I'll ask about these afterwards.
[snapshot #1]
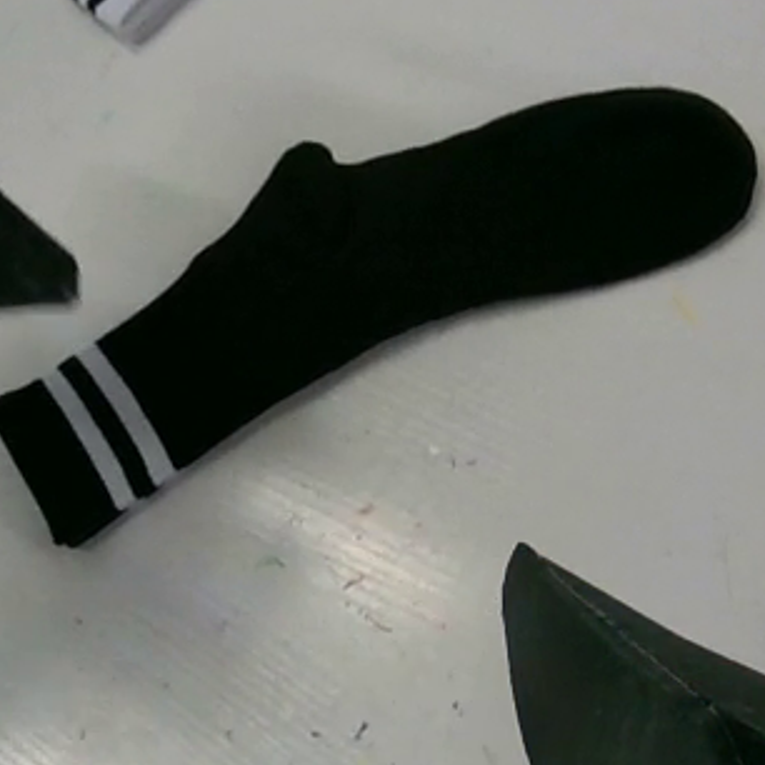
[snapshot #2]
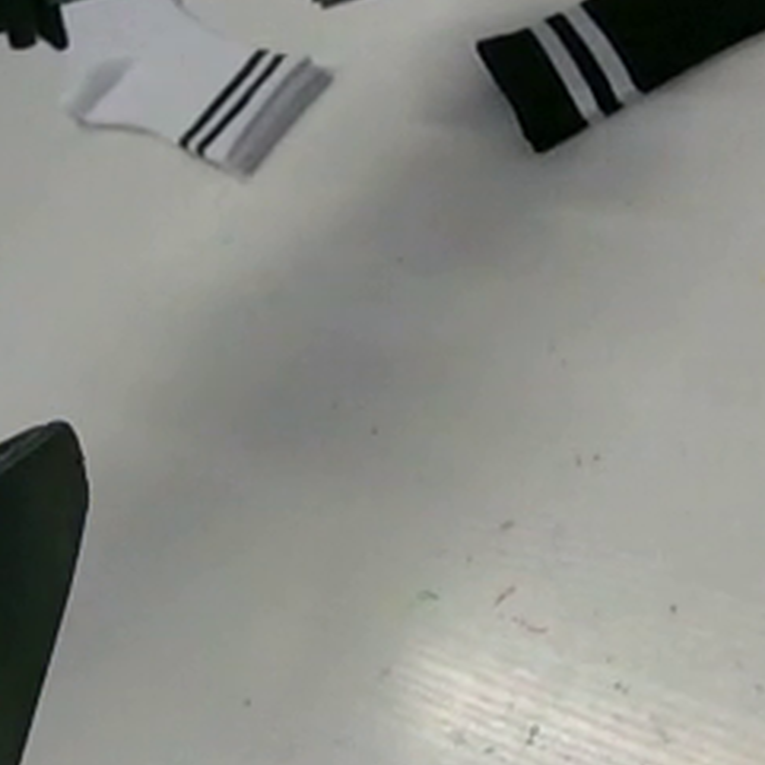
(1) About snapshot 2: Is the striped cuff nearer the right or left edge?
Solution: Right
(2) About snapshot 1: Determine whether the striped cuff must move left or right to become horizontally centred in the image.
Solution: Right
